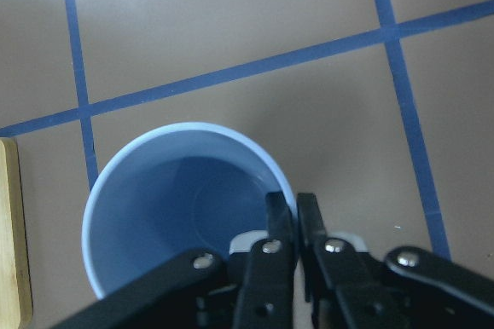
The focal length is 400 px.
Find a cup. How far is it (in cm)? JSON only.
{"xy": [167, 201], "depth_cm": 21.6}
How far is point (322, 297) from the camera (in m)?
0.105
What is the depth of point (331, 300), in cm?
9.6
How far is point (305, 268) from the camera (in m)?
0.129
